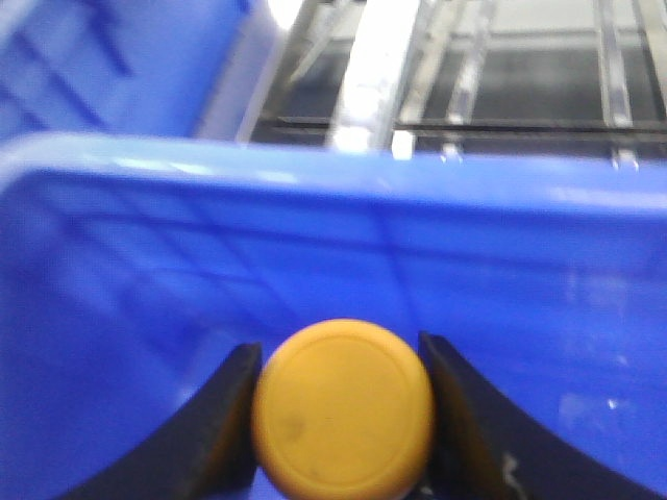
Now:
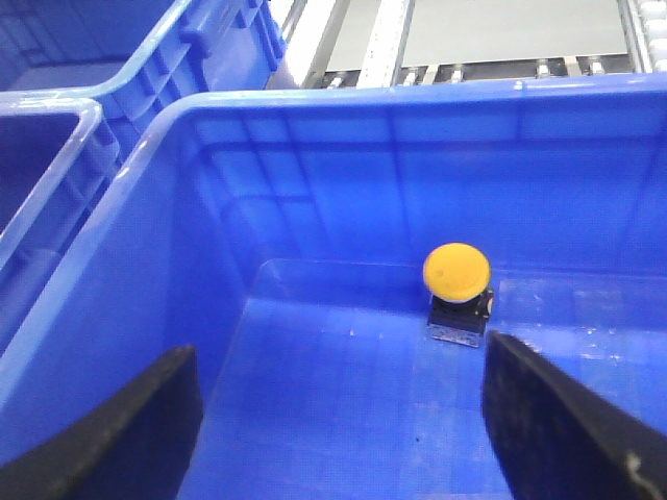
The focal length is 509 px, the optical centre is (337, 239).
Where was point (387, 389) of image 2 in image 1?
out of view
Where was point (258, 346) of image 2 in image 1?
hidden
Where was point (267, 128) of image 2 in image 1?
[159, 204]
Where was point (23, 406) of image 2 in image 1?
out of view
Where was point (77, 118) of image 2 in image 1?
out of view
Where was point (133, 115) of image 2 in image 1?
out of view
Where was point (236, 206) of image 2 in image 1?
[146, 280]
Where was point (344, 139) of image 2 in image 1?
[298, 231]
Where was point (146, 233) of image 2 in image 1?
out of view
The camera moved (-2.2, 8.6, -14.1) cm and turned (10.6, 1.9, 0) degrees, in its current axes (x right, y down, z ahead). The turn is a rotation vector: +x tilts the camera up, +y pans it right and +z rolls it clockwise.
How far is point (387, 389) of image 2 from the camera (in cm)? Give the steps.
Same point in image 1: out of view, so can't triangulate
Depth ≈ 33.4 cm
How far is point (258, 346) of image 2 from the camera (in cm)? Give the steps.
Same point in image 1: hidden, so can't triangulate
Depth ≈ 37.3 cm
